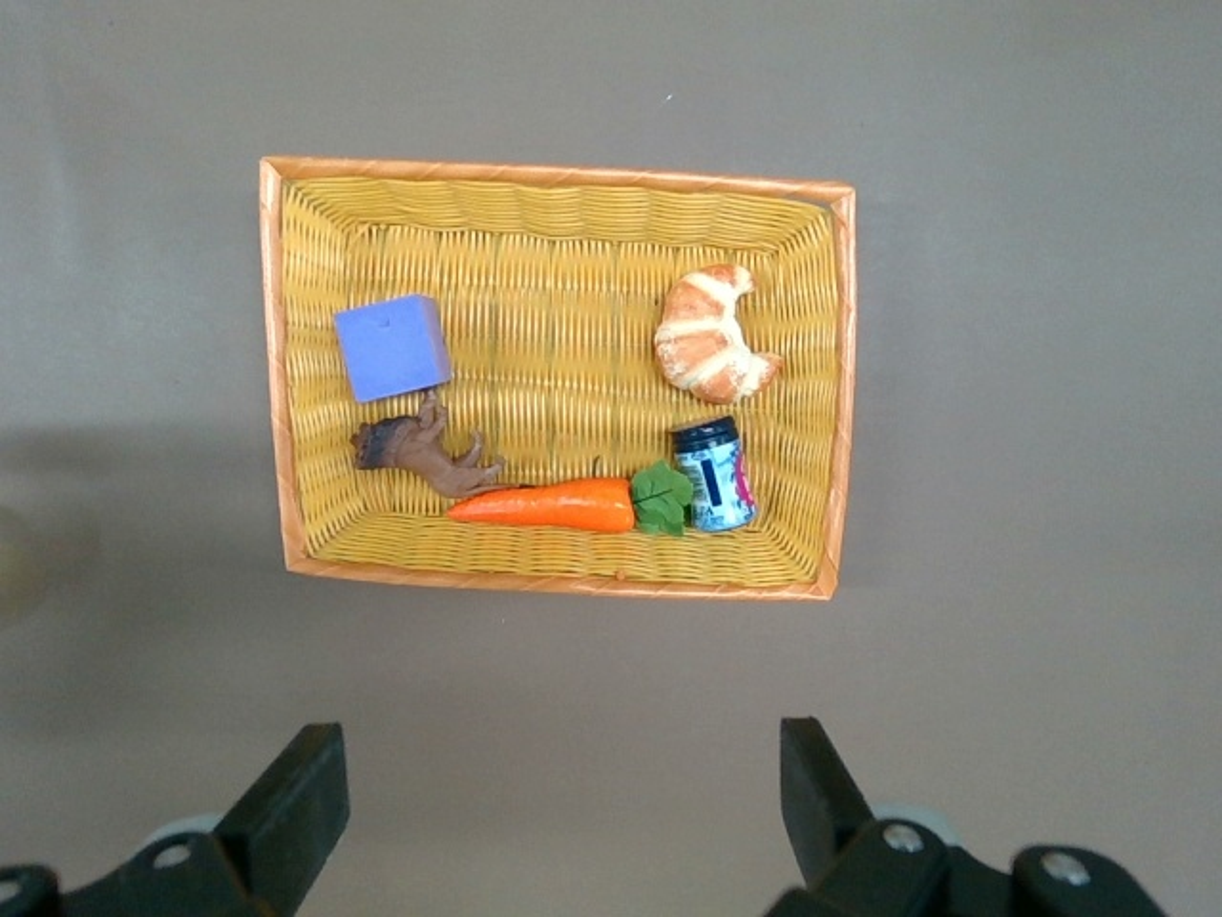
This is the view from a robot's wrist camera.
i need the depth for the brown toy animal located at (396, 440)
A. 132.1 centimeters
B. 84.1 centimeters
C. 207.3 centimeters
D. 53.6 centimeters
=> D.
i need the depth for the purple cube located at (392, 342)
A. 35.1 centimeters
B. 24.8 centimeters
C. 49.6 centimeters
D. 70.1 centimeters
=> C.
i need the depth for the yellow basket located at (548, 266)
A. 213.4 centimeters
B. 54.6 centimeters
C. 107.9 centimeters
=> B.
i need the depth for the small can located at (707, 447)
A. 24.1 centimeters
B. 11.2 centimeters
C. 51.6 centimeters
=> C.
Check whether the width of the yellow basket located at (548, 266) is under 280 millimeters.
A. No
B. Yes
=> A.
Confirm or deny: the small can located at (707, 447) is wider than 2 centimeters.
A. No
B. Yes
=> B.
